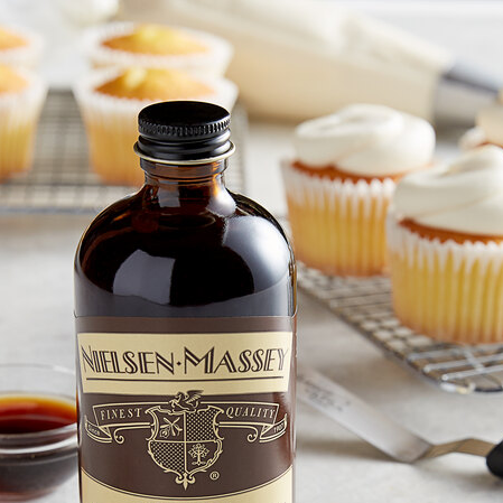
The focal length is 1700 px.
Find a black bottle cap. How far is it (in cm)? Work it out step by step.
Pixel: (183, 132)
Edge pixels: (138, 132), (229, 132)
Apparent size = 229 - 138 = 91 px
Actual size ≈ 2.4 cm
Distance = focal length × actual size / apparent size = 1700 × 2.4 / 91 = 44.8 cm
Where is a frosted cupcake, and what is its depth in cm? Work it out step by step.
Pixel: (350, 185)
Edge pixels: (316, 268), (383, 106)
Apparent size = √((383 - 316)² + (268 - 106)²) = 175 px
Actual size ≈ 7.5 cm
Distance = focal length × actual size / apparent size = 1700 × 7.5 / 175 = 72.9 cm
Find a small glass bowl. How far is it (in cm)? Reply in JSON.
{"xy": [1, 449], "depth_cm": 53.8}
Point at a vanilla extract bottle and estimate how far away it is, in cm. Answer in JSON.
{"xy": [187, 383], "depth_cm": 46.4}
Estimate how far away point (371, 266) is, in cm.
74.7
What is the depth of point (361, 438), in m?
0.601
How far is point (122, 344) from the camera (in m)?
0.466
